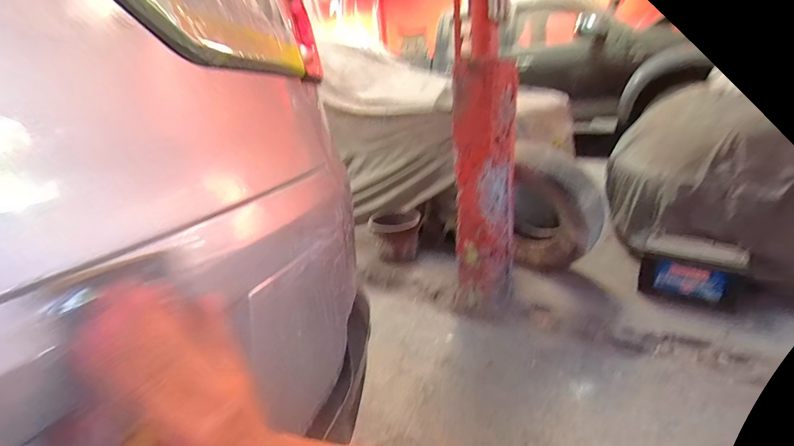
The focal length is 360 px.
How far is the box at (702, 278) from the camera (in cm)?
128.1
